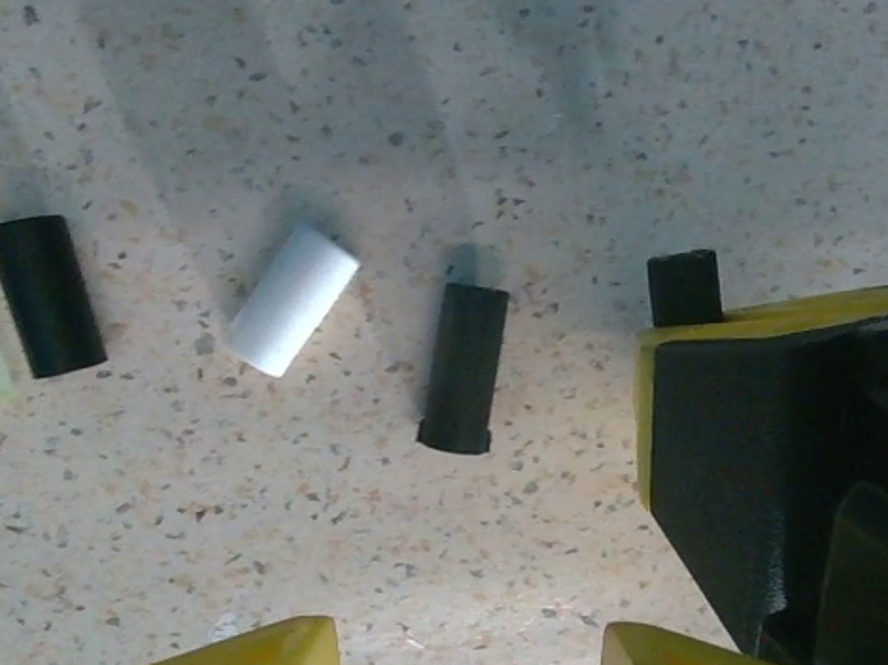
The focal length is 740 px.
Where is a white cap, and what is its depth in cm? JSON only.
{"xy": [293, 303], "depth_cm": 15.3}
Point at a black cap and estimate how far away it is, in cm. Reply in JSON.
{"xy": [46, 295], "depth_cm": 14.4}
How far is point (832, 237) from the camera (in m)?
0.192
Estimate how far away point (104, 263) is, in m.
0.157
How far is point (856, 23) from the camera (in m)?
0.182
